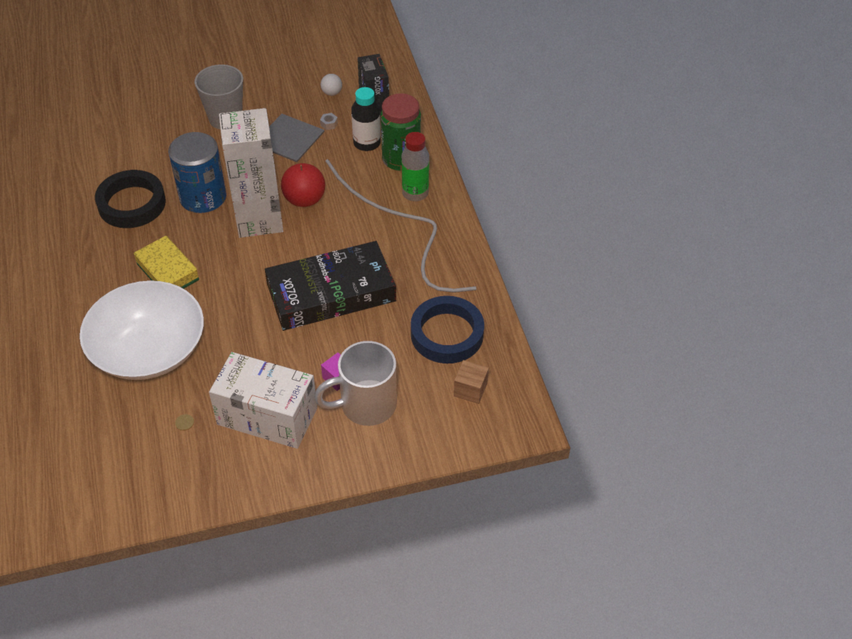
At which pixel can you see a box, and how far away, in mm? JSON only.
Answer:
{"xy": [264, 400], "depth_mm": 1436}

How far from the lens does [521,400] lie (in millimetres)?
1534

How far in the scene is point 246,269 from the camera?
5.510 feet

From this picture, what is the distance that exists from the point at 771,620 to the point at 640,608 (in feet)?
0.838

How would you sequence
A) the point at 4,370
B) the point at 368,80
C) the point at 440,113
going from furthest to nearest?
1. the point at 440,113
2. the point at 368,80
3. the point at 4,370

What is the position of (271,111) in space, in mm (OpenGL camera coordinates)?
(-264, 356, -1904)

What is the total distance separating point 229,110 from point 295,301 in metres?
0.425

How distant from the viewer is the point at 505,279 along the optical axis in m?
2.739

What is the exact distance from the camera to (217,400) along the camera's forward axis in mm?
1454

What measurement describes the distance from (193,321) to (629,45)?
2.135 metres

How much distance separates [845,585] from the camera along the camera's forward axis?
2.238 metres

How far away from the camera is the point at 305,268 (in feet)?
5.355

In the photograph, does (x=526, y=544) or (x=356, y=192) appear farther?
(x=526, y=544)

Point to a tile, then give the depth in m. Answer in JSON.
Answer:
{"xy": [292, 137], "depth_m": 1.858}

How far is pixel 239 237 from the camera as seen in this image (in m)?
1.718

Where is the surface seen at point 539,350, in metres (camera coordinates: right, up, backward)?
(0.266, -0.072, -2.603)

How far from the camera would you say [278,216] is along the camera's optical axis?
1.700 m

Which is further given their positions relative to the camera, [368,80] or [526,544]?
[526,544]

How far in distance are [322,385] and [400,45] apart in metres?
0.816
